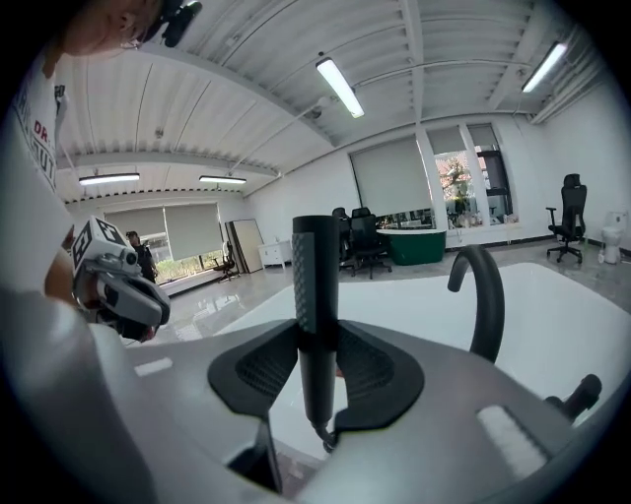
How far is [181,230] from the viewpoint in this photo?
11.074 feet

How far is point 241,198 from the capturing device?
4.82 m

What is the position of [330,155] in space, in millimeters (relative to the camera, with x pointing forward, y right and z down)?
(3194, 255, -2233)

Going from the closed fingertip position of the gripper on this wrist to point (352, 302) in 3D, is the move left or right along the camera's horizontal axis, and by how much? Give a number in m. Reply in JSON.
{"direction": "right", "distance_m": 0.180}

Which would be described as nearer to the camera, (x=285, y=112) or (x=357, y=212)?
(x=285, y=112)

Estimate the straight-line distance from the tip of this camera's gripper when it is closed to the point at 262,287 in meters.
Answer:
3.15

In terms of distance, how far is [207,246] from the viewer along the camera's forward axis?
400.2 centimetres

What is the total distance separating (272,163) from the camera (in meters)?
3.41

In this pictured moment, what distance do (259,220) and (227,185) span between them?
153.0 centimetres

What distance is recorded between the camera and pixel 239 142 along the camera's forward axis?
2207 millimetres

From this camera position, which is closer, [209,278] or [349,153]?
[349,153]

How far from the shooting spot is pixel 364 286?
30.69 inches

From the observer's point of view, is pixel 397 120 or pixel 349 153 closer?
pixel 397 120

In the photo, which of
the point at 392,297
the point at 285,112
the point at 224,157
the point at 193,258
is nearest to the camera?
the point at 392,297

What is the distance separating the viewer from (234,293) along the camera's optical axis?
110.04 inches

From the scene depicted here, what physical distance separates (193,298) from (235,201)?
3407 mm

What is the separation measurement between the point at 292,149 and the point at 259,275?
10.874ft

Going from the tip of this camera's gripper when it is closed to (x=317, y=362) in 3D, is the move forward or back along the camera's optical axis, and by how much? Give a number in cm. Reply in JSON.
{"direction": "back", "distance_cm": 1.9}

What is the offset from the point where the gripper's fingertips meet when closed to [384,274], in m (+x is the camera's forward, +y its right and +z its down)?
(2.085, 1.005, 0.352)

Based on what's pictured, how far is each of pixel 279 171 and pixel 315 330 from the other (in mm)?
4523

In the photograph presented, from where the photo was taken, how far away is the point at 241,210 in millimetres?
4823

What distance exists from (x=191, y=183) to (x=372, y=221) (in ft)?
14.77

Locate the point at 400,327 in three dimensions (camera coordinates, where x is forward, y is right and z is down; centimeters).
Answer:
(58.0, 36.7, 36.1)

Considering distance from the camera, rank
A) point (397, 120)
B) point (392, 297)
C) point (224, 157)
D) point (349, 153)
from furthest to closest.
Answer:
point (349, 153)
point (224, 157)
point (397, 120)
point (392, 297)

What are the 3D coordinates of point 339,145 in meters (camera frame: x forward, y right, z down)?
(2.862, 0.430, -2.273)

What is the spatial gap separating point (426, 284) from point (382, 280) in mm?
1428

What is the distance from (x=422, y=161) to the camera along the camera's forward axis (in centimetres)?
240.2
